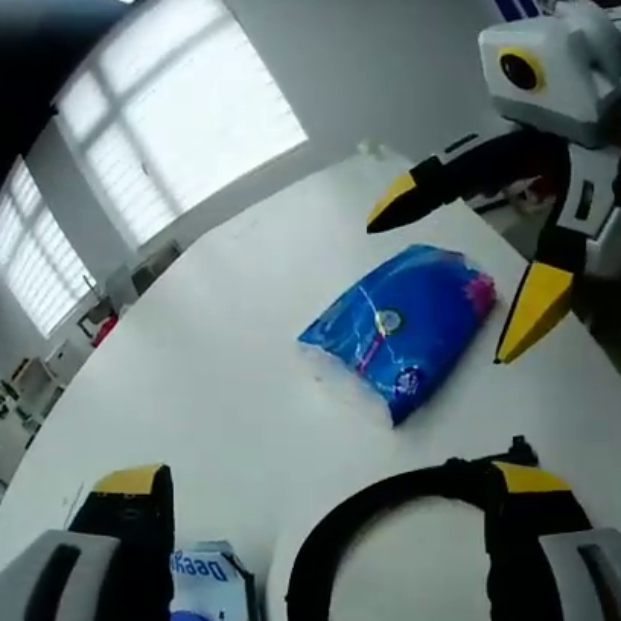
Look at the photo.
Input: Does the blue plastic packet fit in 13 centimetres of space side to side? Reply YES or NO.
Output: YES
